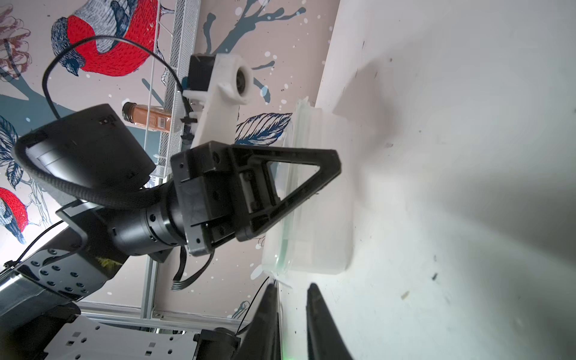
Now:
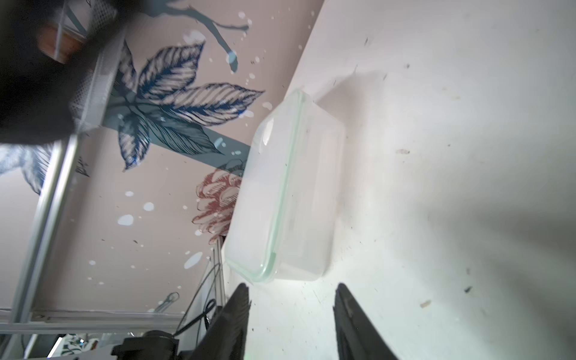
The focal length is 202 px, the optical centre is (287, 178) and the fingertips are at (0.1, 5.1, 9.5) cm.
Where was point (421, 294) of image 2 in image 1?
[401, 285]
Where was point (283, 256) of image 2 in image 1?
[297, 245]
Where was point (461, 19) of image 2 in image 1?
out of view
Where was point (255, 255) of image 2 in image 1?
[273, 248]
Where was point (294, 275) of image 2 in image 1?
[317, 269]
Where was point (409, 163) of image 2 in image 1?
[392, 156]
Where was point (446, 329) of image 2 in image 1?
[419, 320]
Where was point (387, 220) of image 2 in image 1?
[378, 215]
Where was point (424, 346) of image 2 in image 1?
[403, 338]
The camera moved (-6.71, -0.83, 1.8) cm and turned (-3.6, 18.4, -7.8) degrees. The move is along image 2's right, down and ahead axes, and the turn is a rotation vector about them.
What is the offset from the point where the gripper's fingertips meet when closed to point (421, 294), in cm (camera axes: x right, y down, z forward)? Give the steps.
In image 1: (401, 285)
Lens distortion: small
Corrected for the turn = (401, 285) rotated by (3.6, -18.4, 7.8) degrees = (312, 268)
Parallax in x = 312 - 421 = -109 px
Pixels from centre = 312 - 287 = 25 px
Depth = (focal length × move right - pixels from centre × move ahead) / parallax = (202 × (-6.71) - 25 × 1.8) / (-109) = (-1355.42 - 45) / (-109) = -1400.42 / (-109) = 12.8 cm
Right of the camera ≈ 8.5 cm
Down from the camera ≈ 6.9 cm
Offset = (right, down, depth) - fingertips = (8.5, 6.9, 12.8) - (0.1, 5.1, 9.5) = (8.4, 1.8, 3.3) cm
Between the fingers? no
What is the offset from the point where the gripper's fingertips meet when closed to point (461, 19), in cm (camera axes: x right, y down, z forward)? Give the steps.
In image 1: out of view, so can't triangulate
Depth by eye ≈ 16.7 cm
Right of the camera ≈ 14.4 cm
Down from the camera ≈ -12.3 cm
Offset = (right, down, depth) - fingertips = (14.4, -12.3, 16.7) - (0.1, 5.1, 9.5) = (14.3, -17.4, 7.2) cm
Between the fingers? no
